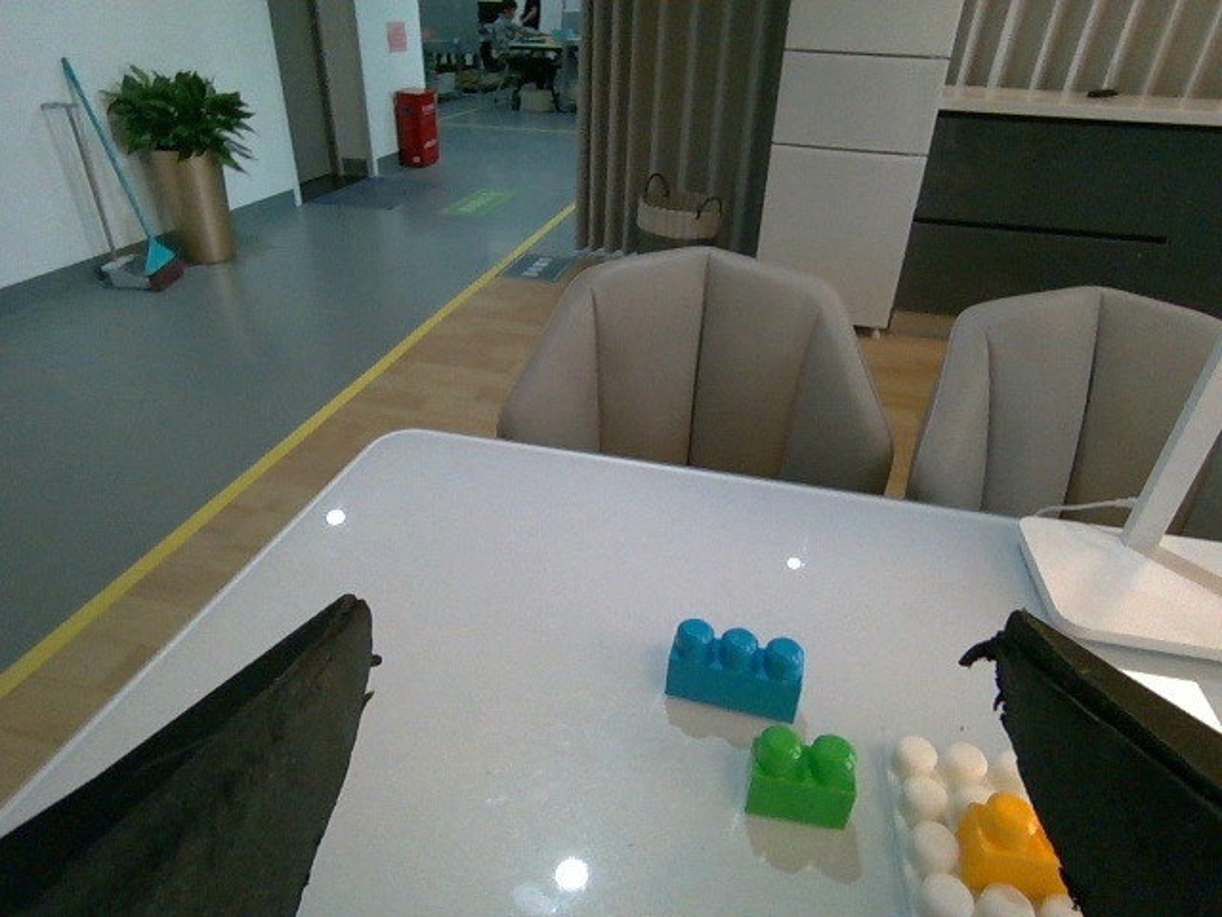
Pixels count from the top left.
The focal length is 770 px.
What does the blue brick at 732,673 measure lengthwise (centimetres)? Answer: 9.2
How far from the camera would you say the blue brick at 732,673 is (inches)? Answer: 21.1
